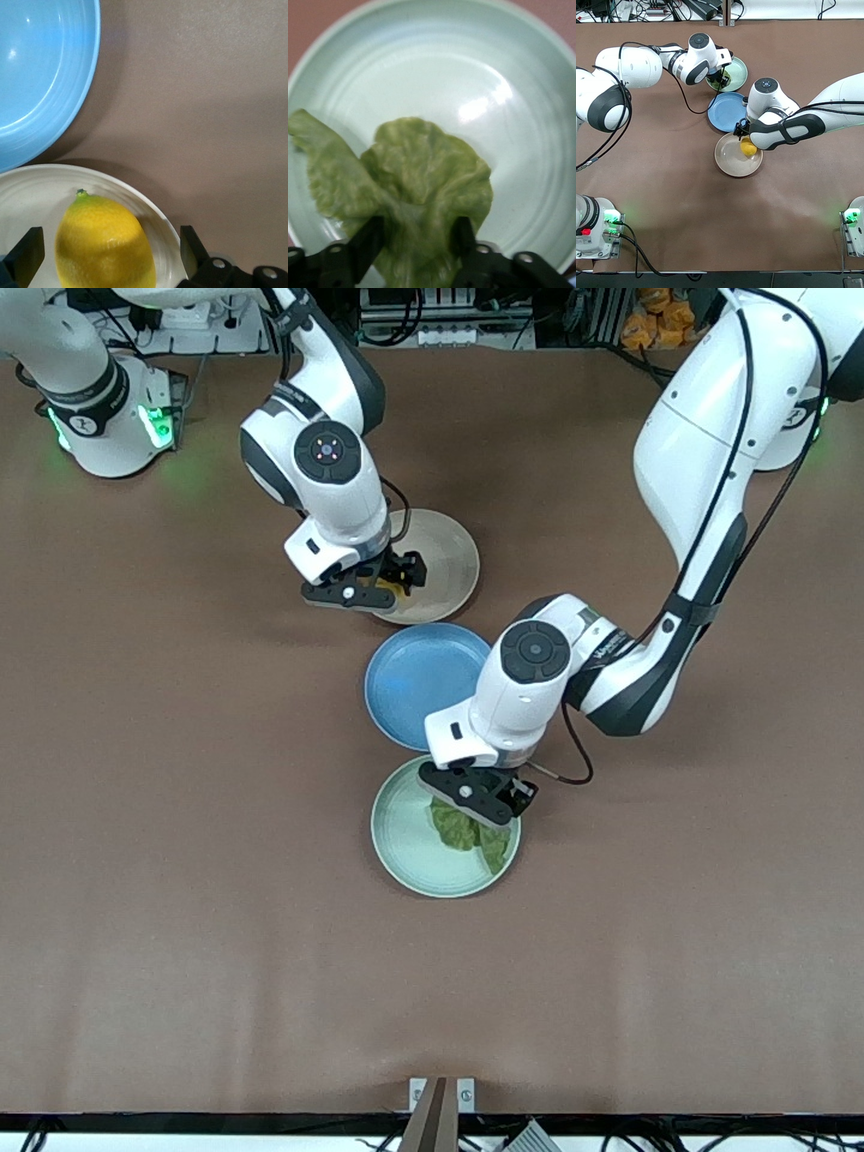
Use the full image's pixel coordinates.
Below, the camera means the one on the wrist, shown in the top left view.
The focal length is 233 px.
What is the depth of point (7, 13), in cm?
15.5
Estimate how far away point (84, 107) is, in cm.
16.8
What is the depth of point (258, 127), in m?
0.17
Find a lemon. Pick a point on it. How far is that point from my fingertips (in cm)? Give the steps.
Where the fingertips would meet: pixel (112, 229), depth ≈ 16.4 cm
Lemon: pixel (102, 240), depth ≈ 14.1 cm
Forward = object depth - fingertip depth = 14.1 - 16.4 = -2.3 cm
Right of the fingertips ≈ -0.5 cm
Down from the fingertips ≈ -0.2 cm
Total distance = sqrt(forward^2 + right^2 + down^2) = sqrt((-2.3)^2 + (-0.5)^2 + (-0.2)^2) = 2.4 cm
